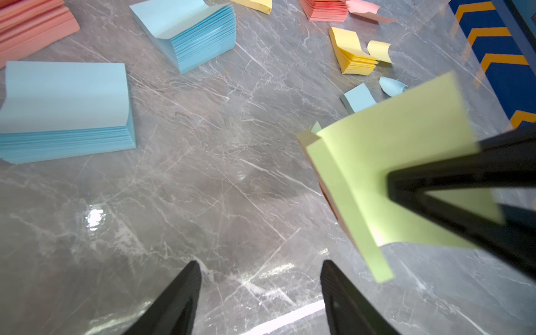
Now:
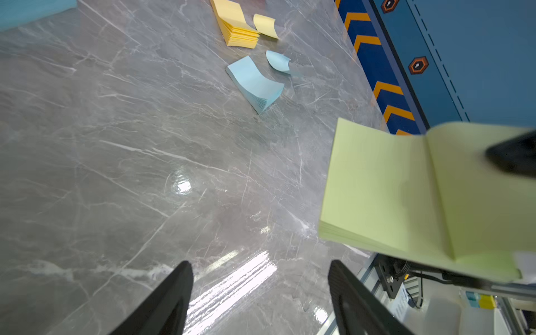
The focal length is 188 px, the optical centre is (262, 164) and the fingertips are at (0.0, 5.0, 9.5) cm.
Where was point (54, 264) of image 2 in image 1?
[202, 262]
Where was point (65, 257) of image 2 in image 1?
[209, 258]
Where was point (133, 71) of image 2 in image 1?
[266, 99]
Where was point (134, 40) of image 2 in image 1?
[268, 72]
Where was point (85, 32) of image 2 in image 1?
[237, 67]
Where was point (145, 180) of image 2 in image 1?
[268, 200]
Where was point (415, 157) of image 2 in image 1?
out of view
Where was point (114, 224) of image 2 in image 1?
[244, 237]
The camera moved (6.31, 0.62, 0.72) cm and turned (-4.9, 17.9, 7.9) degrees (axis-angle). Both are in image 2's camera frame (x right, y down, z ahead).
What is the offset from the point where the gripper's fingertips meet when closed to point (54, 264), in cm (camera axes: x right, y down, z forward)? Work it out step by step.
Same point in image 1: (202, 262)
Lens distortion: small
Corrected for the turn = (202, 262) rotated by (4.9, -17.9, -7.9) degrees = (148, 267)
Shift in x = 148 - 54 = 94 px
Pixels from centre = 148 - 262 = -114 px
Depth = (focal length × move right - pixels from centre × move ahead) / shift = (188 × 6.31 - (-114) × 0.72) / 94 = (1186.28 - (-82.08)) / 94 = 1268.36 / 94 = 13.5 cm
Right of the camera ≈ -15.0 cm
Down from the camera ≈ 6.8 cm
Offset = (right, down, depth) - fingertips = (-15.0, 6.8, 13.5) - (0.0, 5.0, 9.5) = (-15.0, 1.8, 4.0) cm
Would the fingertips close on that exact spot? no
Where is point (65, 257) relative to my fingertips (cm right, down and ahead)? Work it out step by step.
Same point in image 1: (209, 258)
Lens distortion: small
Corrected for the turn = (209, 258) rotated by (4.9, -17.9, -7.9) degrees = (156, 261)
Shift in x = 156 - 65 = 91 px
Pixels from centre = 156 - 262 = -106 px
Depth = (focal length × move right - pixels from centre × move ahead) / shift = (188 × 6.31 - (-106) × 0.72) / 91 = (1186.28 - (-76.32)) / 91 = 1262.6 / 91 = 13.9 cm
Right of the camera ≈ -14.6 cm
Down from the camera ≈ 6.5 cm
Offset = (right, down, depth) - fingertips = (-14.6, 6.5, 13.9) - (0.0, 5.0, 9.5) = (-14.6, 1.5, 4.4) cm
Would the fingertips close on that exact spot? no
